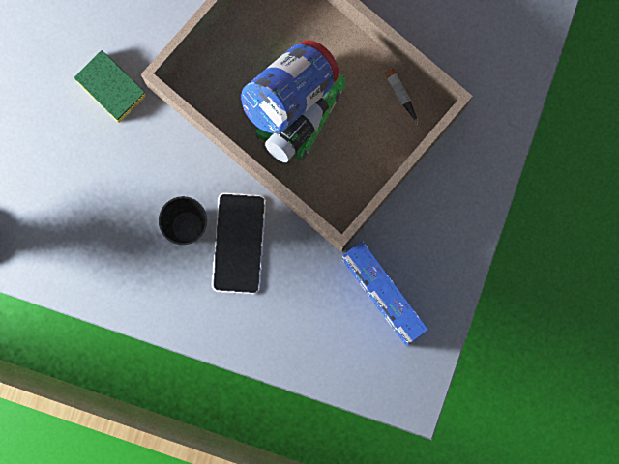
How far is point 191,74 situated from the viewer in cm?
306.5

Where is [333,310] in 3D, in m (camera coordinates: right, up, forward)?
(0.037, -0.122, 3.037)

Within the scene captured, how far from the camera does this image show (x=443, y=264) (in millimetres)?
3043

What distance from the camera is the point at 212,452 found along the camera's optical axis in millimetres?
2890

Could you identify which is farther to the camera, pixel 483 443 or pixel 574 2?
pixel 483 443

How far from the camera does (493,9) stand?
3076 millimetres

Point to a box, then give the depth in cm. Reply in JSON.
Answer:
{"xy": [384, 293], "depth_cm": 294.5}

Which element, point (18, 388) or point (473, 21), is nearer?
point (18, 388)

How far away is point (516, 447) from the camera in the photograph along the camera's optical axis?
3697 mm

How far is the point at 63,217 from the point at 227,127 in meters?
0.293

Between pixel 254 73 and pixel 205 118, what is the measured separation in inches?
6.37

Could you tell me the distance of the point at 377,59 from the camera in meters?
3.067

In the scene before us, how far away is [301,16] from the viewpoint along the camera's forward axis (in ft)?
10.080

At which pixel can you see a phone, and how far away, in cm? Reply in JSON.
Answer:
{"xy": [239, 244], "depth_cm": 303.8}

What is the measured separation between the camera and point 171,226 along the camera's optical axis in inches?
119.49

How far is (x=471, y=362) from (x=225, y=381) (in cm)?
46.7

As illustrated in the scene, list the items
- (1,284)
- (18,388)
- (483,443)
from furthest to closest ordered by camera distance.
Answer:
(483,443) → (1,284) → (18,388)

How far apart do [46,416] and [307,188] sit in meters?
0.918

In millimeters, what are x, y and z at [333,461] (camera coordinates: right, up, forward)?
(45, -433, 3695)
